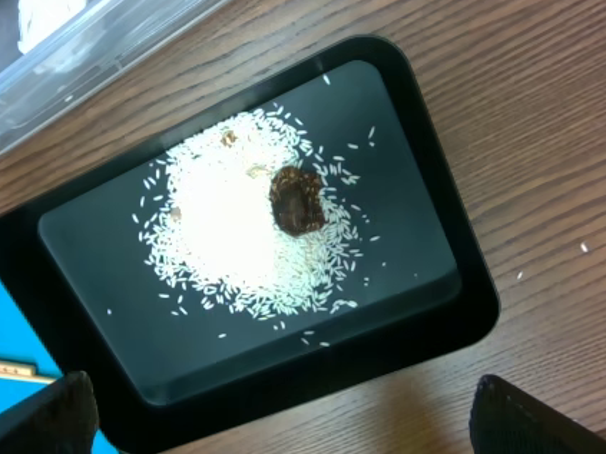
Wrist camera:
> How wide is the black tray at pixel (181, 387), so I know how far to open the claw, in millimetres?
Around 197 mm, I'd say.
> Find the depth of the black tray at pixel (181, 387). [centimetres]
Roughly 34.7 cm.
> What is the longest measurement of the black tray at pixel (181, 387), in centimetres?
I'd say 28.0 cm.
